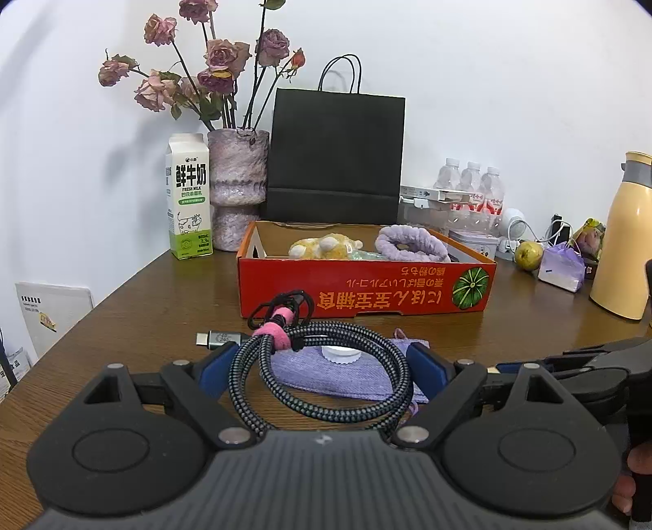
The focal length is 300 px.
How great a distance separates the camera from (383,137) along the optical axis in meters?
0.535

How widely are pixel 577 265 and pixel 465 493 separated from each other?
0.656 metres

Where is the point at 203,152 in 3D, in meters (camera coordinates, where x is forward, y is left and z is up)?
(0.494, 0.220, 0.217)

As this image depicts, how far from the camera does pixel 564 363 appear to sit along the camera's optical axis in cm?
17.6

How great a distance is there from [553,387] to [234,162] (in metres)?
0.563

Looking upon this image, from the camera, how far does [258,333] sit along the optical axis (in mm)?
156

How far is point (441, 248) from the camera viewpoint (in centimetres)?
36.6

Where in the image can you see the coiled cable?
(322, 375)

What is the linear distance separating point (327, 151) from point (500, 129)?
1.622ft

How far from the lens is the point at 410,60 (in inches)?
22.85

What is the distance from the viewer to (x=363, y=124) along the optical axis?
0.528 metres

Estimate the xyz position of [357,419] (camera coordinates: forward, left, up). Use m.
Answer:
(0.109, -0.013, -0.058)

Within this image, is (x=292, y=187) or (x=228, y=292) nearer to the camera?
(x=228, y=292)

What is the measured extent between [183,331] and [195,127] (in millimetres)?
523

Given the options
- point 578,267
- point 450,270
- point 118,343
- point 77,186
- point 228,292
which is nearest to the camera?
point 118,343

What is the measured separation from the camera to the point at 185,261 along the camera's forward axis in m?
0.515

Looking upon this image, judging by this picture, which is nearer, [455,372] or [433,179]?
[455,372]

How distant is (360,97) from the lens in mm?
513
